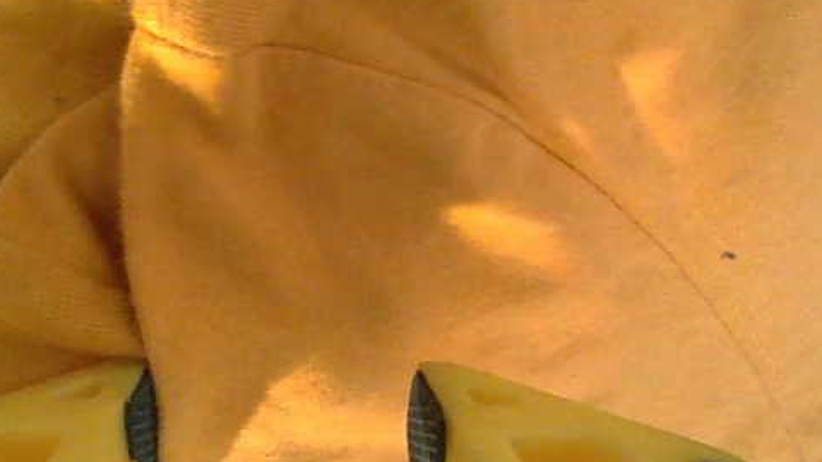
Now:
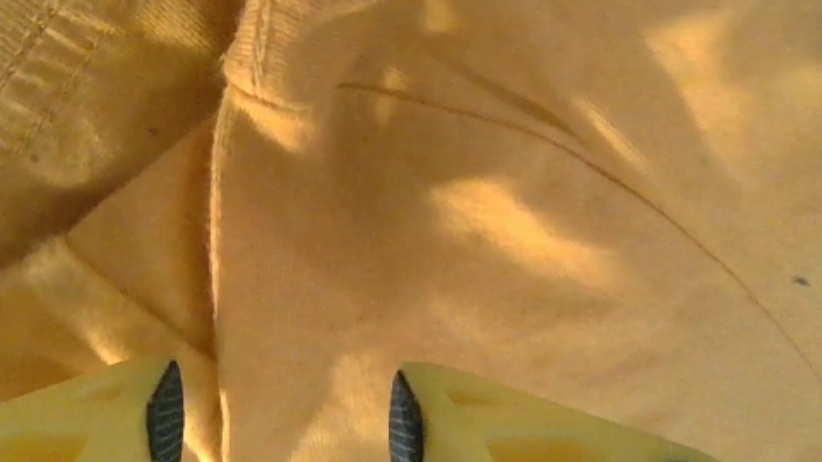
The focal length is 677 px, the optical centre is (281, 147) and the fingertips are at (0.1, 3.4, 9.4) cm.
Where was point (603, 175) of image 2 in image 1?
[543, 148]
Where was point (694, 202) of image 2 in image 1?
[630, 177]
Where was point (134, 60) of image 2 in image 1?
[34, 16]
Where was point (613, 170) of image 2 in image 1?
[553, 143]
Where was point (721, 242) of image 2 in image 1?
[656, 217]
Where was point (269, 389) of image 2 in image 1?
[198, 393]
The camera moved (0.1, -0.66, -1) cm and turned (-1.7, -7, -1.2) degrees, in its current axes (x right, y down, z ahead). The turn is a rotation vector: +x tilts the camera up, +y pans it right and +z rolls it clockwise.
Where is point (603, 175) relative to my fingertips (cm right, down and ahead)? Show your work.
Same point in image 1: (543, 148)
Lens distortion: small
Corrected for the turn = (543, 148) rotated by (1.7, 7, 1.2) degrees = (644, 134)
Shift in x = 644 - 603 = 41 px
Pixels from centre = 644 - 281 = 363 px
Depth = (focal length * move right - pixels from centre * move ahead) / shift = (677 * 0.1 - 363 * (-1)) / 41 = (67.7 - (-363)) / 41 = 430.7 / 41 = 10.5 cm
Right of the camera = (x - centre x) * depth / focal length = (603 - 281) * 10.5 / 677 = 5.0 cm
Down from the camera = (y - centre y) * depth / focal length = (175 - 147) * 10.5 / 677 = 0.4 cm
From the fingertips = (right, down, depth) - fingertips = (5.0, 0.4, 10.5) - (0.1, 3.4, 9.4) = (4.9, -3.0, 1.1) cm
Between the fingers? no
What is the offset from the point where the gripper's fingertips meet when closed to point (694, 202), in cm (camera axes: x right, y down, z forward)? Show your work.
Same point in image 1: (630, 177)
Lens distortion: small
Corrected for the turn = (630, 177) rotated by (1.7, 7, 1.2) degrees = (741, 167)
Shift in x = 741 - 694 = 47 px
Pixels from centre = 741 - 281 = 460 px
Depth = (focal length * move right - pixels from centre * move ahead) / shift = (677 * 0.1 - 460 * (-1)) / 47 = (67.7 - (-460)) / 47 = 527.7 / 47 = 11.2 cm
Right of the camera = (x - centre x) * depth / focal length = (694 - 281) * 11.2 / 677 = 6.8 cm
Down from the camera = (y - centre y) * depth / focal length = (202 - 147) * 11.2 / 677 = 0.9 cm
From the fingertips = (right, down, depth) - fingertips = (6.8, 0.9, 11.2) - (0.1, 3.4, 9.4) = (6.7, -2.5, 1.8) cm
Between the fingers? no
